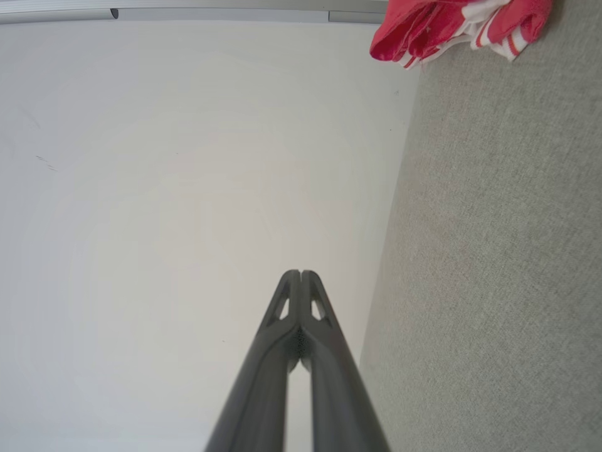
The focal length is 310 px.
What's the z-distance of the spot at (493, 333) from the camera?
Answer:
About 184 mm.
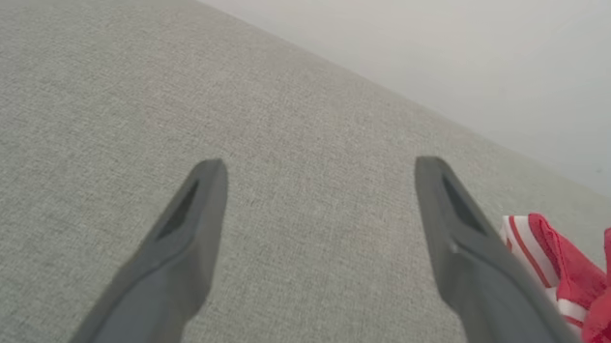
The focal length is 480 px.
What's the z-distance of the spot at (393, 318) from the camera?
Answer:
About 267 mm.
